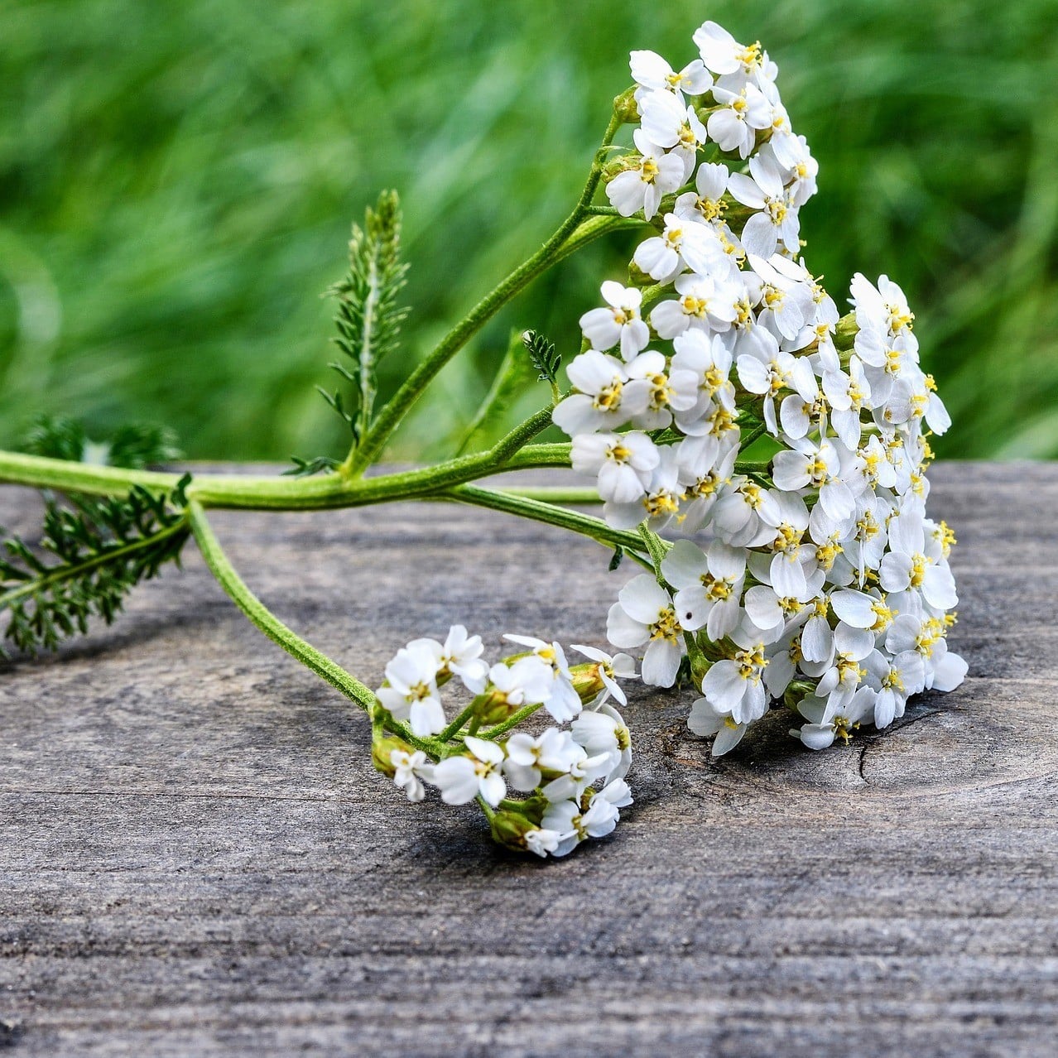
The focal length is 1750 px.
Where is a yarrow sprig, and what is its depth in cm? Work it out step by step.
Location: (761, 425)
Opposite edges: (697, 33), (824, 742)
Span in the image = √((824 - 697)² + (742 - 33)²) = 720 px
True span ≈ 5.0 cm
Distance = focal length × true span / span in the image = 1750 × 5.0 / 720 = 12.2 cm
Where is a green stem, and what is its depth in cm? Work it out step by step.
Location: (475, 324)
Opposite edges: (342, 473), (617, 117)
Span in the image = √((617 - 342)² + (473 - 117)²) = 450 px
True span ≈ 3.4 cm
Distance = focal length × true span / span in the image = 1750 × 3.4 / 450 = 13.2 cm
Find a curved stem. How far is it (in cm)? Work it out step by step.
Location: (291, 637)
Opposite edges: (187, 512), (435, 757)
Span in the image = √((435 - 187)² + (757 - 512)²) = 349 px
True span ≈ 2.6 cm
Distance = focal length × true span / span in the image = 1750 × 2.6 / 349 = 13.0 cm
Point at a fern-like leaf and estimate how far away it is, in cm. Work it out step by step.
Location: (369, 308)
Opposite edges: (354, 435), (384, 191)
Span in the image = √((384 - 354)² + (435 - 191)²) = 246 px
True span ≈ 2.1 cm
Distance = focal length × true span / span in the image = 1750 × 2.1 / 246 = 14.9 cm
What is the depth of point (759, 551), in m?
0.122
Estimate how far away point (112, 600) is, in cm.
15.1
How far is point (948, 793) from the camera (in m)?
0.125
